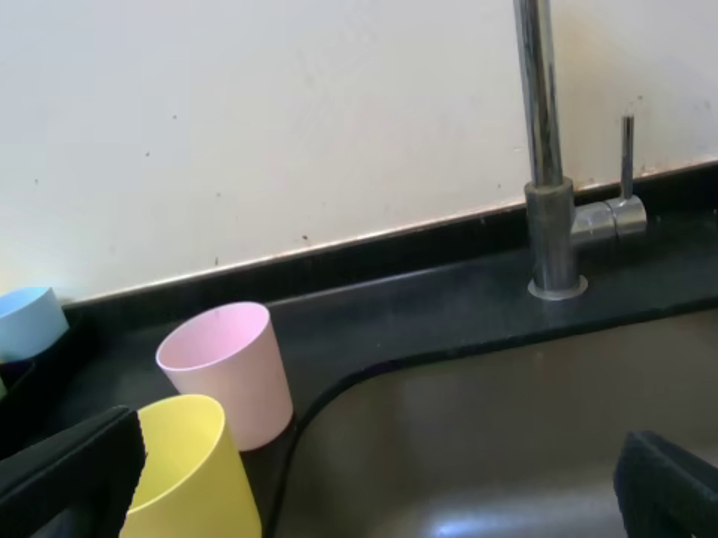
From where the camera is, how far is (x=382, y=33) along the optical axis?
445 millimetres

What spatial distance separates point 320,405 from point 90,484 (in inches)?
11.89

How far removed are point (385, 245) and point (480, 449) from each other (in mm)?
221

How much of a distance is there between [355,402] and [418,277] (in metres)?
0.18

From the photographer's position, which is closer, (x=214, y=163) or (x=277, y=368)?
(x=277, y=368)

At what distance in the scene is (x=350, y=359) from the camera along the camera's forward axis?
0.42m

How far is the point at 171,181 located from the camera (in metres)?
0.51

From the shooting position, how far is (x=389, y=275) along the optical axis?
52.5 centimetres

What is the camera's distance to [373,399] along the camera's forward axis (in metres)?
0.39

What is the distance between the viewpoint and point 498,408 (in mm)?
379

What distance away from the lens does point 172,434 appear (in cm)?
28.3

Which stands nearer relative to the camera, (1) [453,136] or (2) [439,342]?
(2) [439,342]

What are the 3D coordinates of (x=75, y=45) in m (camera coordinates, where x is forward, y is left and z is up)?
(0.462, 0.261, 0.206)

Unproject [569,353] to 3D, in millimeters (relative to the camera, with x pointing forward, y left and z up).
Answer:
(366, -161, -65)

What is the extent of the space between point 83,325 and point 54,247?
9.0cm

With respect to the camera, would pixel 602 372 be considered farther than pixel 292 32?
No

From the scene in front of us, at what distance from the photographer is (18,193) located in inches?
20.50

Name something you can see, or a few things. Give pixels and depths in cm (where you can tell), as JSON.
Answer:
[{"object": "tap", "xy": [546, 150], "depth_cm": 38.5}, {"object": "pink cup", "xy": [222, 366], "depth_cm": 31.5}, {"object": "steel sink", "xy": [578, 434], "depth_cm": 37.6}, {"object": "yellow cup", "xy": [187, 464]}]
